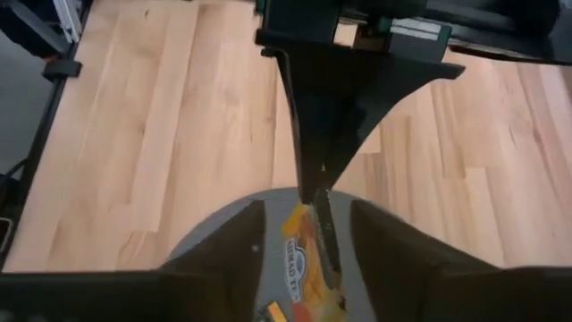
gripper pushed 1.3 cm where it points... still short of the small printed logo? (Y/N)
Y
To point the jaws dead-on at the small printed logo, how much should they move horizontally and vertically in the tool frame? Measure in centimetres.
Left 0.5 cm; down 3.8 cm
